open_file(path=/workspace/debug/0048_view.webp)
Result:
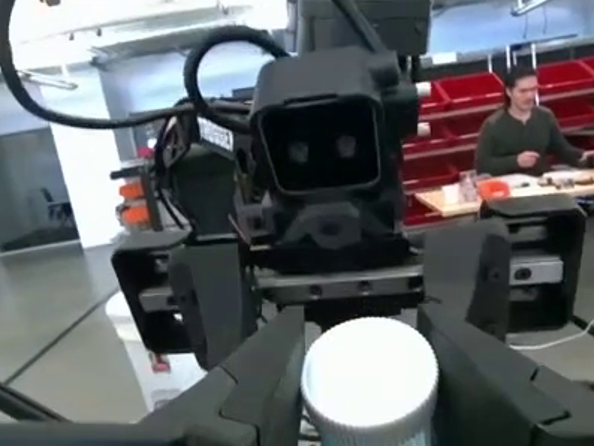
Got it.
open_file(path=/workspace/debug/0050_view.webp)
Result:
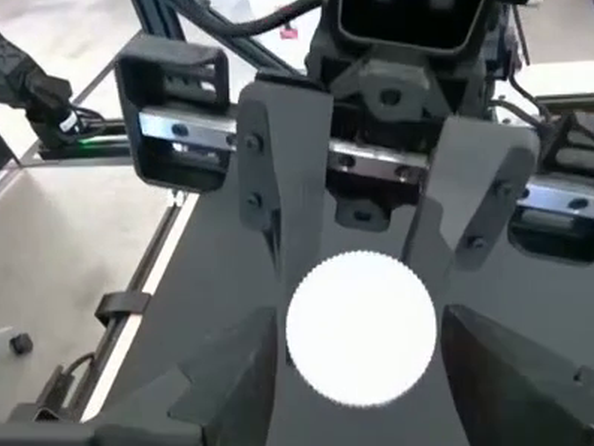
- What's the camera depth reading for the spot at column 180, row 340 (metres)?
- 0.48m
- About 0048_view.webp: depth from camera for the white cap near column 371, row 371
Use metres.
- 0.09m
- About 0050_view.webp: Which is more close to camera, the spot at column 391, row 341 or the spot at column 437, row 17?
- the spot at column 391, row 341
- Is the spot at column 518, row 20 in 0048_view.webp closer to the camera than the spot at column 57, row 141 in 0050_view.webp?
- no
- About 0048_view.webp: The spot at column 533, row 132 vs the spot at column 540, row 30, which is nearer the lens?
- the spot at column 533, row 132
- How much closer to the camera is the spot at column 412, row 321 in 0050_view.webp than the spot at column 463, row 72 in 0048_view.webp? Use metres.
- 4.56m
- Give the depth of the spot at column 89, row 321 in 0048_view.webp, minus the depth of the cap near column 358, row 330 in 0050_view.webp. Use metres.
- 3.78m
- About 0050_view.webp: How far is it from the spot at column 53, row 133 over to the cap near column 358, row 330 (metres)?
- 0.76m
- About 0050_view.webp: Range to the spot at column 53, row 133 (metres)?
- 0.73m
